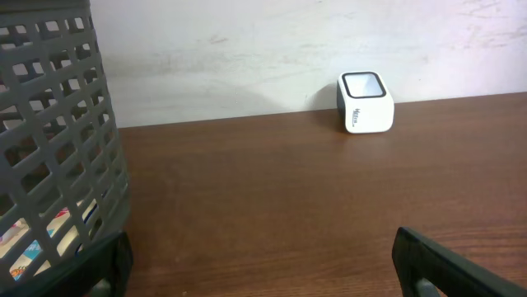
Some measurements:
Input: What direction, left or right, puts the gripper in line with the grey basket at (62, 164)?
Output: left
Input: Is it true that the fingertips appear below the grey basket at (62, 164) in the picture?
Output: yes
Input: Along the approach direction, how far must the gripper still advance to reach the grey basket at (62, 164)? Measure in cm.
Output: 11.5
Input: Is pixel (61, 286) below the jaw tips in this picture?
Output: yes
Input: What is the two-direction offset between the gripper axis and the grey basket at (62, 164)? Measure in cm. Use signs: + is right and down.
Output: (-16.2, 3.3)
